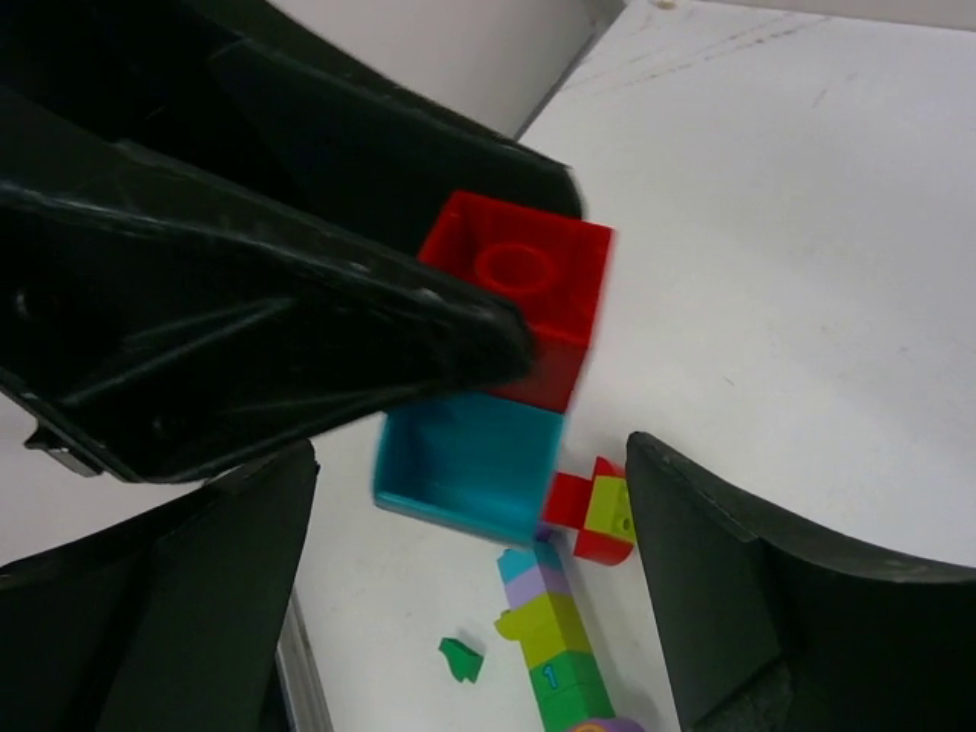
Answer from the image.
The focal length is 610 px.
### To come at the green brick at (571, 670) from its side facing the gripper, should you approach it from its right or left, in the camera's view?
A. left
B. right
A

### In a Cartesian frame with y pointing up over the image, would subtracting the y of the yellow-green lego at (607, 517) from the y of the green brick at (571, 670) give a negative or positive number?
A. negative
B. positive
A

